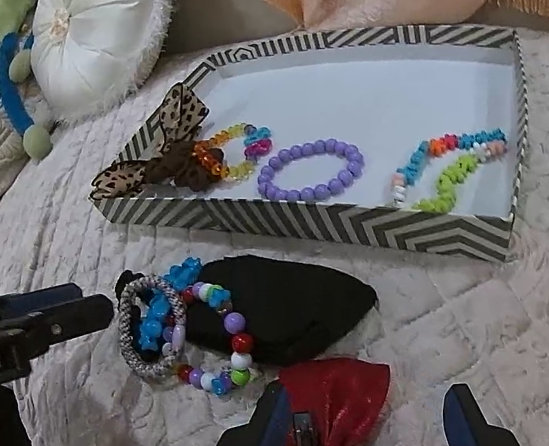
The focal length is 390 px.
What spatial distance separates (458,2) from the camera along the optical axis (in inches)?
13.46

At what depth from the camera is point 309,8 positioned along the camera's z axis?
0.46 meters

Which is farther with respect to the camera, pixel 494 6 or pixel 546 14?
pixel 494 6

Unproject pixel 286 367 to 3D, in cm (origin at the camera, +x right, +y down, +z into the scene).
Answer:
(0.4, 6.1, 15.8)

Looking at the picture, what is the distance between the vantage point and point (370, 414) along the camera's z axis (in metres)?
0.14

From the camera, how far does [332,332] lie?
0.16 meters

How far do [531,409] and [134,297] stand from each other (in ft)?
0.72

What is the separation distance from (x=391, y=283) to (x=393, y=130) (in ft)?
0.42

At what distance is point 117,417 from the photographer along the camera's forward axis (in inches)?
8.06

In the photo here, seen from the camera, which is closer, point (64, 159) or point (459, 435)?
point (459, 435)

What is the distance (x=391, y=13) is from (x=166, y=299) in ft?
1.27

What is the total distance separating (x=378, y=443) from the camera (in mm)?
140

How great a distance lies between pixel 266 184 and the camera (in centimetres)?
26.7

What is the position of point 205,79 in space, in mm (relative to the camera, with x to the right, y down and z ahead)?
(-85, -167, 428)

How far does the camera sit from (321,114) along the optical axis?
315 mm

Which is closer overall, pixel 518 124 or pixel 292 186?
pixel 518 124

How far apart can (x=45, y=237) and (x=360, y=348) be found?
0.39 metres
